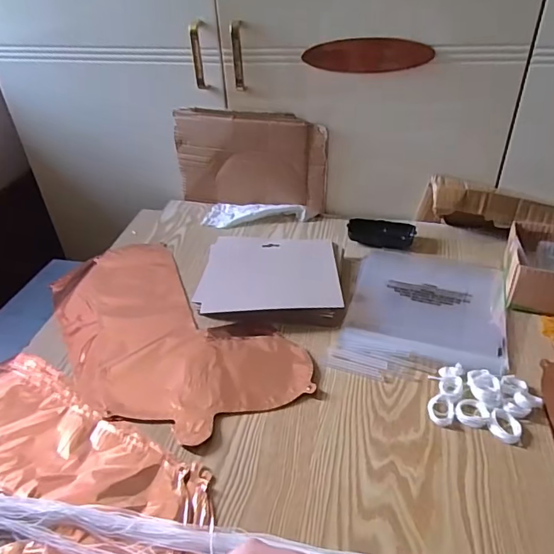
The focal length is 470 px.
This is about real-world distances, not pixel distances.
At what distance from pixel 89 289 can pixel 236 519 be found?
1.474 feet

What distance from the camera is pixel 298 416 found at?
1.742 feet

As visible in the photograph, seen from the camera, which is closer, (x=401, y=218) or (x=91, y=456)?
(x=91, y=456)

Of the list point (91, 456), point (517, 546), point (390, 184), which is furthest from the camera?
point (390, 184)

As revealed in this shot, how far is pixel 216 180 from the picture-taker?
91.0 centimetres

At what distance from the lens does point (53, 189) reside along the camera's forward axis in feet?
3.70

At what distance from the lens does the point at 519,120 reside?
2.433ft

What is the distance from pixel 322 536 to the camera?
42.6 cm

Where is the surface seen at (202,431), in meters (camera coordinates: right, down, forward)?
(-0.081, 0.168, 0.509)

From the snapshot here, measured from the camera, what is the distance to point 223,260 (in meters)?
0.73

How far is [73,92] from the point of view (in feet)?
3.59

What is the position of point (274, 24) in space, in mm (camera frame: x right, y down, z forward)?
(-3, -390, 723)

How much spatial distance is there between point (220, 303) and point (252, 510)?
292 mm

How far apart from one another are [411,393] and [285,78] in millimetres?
530

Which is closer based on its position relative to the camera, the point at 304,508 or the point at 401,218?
the point at 304,508

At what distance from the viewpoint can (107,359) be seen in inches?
23.95

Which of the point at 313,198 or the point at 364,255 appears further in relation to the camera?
the point at 313,198

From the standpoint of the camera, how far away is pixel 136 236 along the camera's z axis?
2.786ft

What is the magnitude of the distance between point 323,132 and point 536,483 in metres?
0.59

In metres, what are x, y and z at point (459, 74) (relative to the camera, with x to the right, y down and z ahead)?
(0.280, -0.311, 0.718)

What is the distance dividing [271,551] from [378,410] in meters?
0.27

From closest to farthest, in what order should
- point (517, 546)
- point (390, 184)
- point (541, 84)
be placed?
point (517, 546)
point (541, 84)
point (390, 184)

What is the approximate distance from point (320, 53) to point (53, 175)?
72.3 cm
